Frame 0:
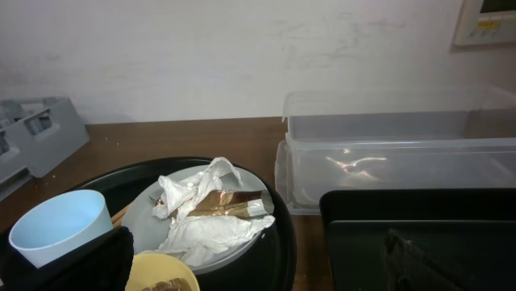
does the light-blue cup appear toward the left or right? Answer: left
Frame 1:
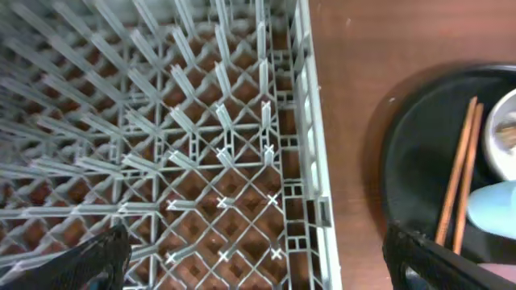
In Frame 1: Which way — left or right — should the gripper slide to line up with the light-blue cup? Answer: right
